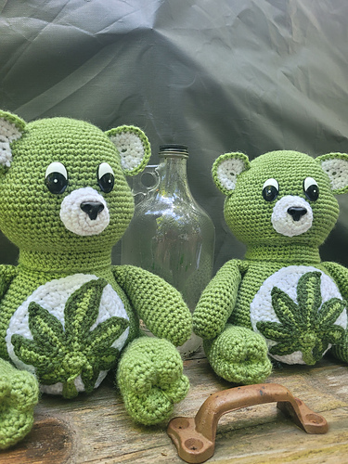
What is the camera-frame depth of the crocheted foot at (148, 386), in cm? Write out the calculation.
Opposite edges: (153, 337), (153, 425)
Real size parallel to the image plane ~ 7.9 cm
Size in the image = 425 - 337 = 88 px
Focal length ~ 350 px
Distance = focal length * real size / size in the image = 350 * 7.9 / 88 = 31.4 cm
